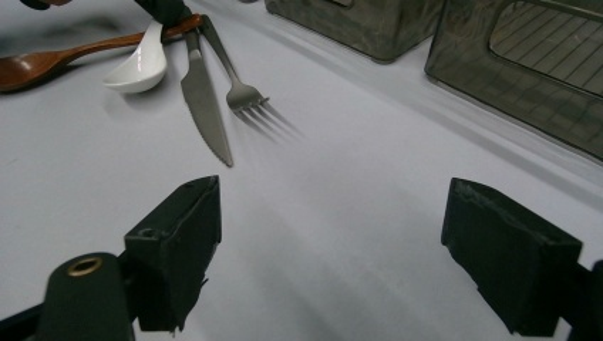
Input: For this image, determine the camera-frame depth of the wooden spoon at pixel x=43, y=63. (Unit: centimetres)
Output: 24.2
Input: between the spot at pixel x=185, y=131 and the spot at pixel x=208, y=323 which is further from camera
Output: spot at pixel x=185, y=131
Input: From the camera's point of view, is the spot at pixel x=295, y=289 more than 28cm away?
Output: no
